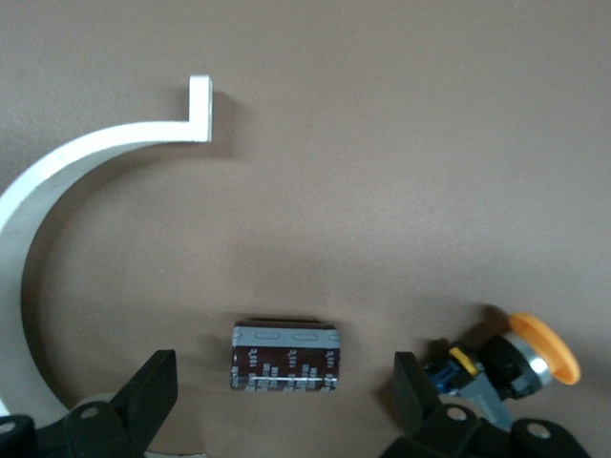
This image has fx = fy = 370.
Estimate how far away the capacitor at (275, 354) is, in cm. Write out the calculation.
True size ≈ 4.3 cm
Edge pixels: (232, 354), (339, 354)
Size in the image = 339 - 232 = 107 px
Distance from the camera = focal length * true size / size in the image = 370 * 4.3 / 107 = 14.9 cm
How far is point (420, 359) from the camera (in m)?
0.188
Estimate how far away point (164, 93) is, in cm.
16.1
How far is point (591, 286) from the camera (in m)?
0.198
